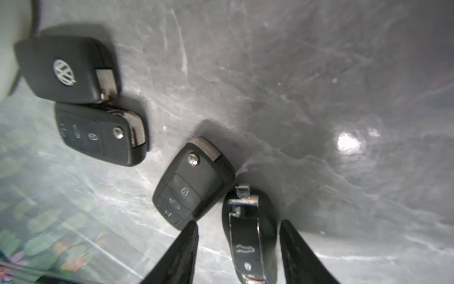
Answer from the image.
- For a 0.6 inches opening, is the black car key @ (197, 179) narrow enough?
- No.
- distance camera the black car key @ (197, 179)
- The black car key @ (197, 179) appears at a camera distance of 3.3 inches.
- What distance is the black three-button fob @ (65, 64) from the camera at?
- The distance between the lens and the black three-button fob @ (65, 64) is 3.3 inches.
